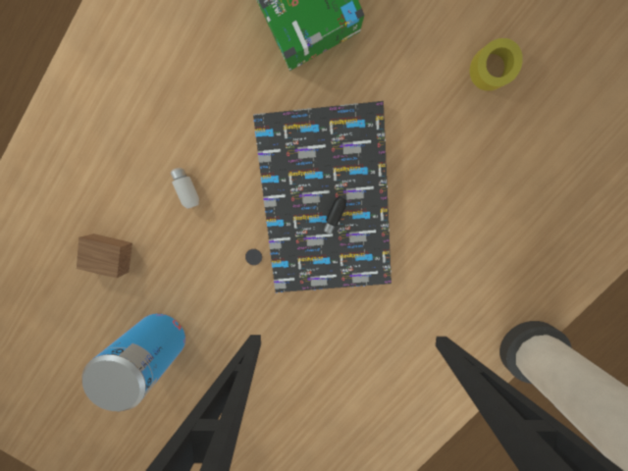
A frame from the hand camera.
Vertical offset of the box near (310, 26) w.r.t. gripper axis, end-effector frame.
Answer: A correction of 222 mm up.
Vertical offset of the plug near (335, 215) w.r.t. gripper axis, end-effector frame.
Answer: A correction of 13 mm up.
Vertical offset of the can w.r.t. gripper axis, end-effector frame.
Answer: A correction of 147 mm down.
Vertical offset of the roll of tape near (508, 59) w.r.t. gripper axis, end-effector frame.
Answer: A correction of 197 mm up.
Vertical offset of the book w.r.t. gripper axis, end-effector frame.
Answer: A correction of 48 mm up.
Vertical offset of the plug near (184, 188) w.r.t. gripper axis, end-effector frame.
Answer: A correction of 46 mm up.
Give the distance from the end effector fingertips to the block near (103, 255).
Answer: About 406 mm from the block near (103, 255).
